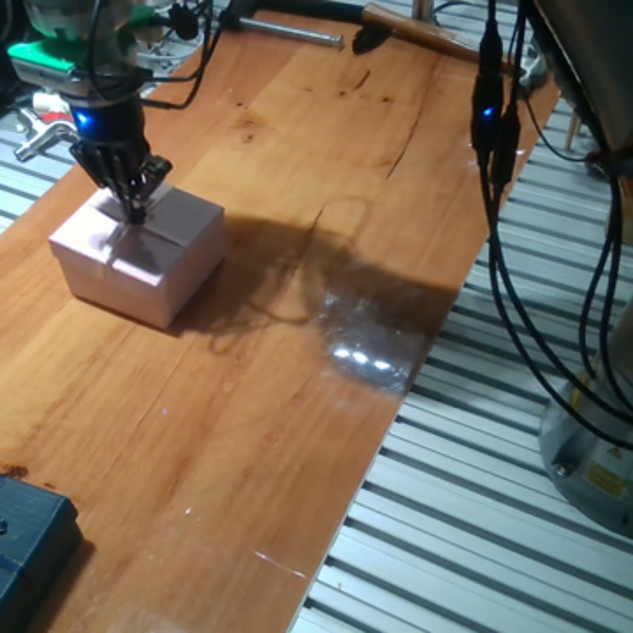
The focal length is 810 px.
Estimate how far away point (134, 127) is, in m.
0.861
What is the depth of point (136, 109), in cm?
85.5
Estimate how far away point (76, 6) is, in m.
0.739
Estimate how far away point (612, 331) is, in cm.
70.7
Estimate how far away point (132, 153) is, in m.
0.879
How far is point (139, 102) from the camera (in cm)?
86.1
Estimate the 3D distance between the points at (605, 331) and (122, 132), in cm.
52.1
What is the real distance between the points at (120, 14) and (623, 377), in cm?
56.8
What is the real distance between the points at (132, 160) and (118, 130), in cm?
4.5
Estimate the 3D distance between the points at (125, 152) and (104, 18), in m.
0.159
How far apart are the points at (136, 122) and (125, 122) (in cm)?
1.5
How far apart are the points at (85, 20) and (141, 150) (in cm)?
15.9
